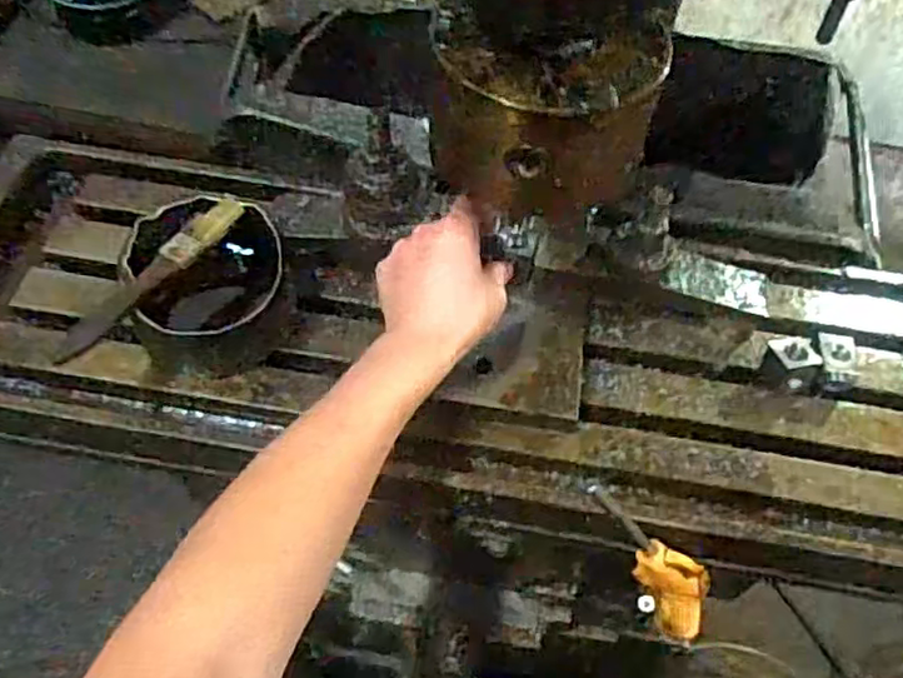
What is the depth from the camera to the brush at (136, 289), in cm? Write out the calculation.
Edge pixels: (53, 359), (241, 201)
Actual size parallel to the image plane ≈ 15.4 cm
Apparent size = √((241 - 53)² + (359 - 201)²) = 246 px
Focal length ≈ 790 px
Depth = focal length × actual size / apparent size = 790 × 15.4 / 246 = 49.5 cm
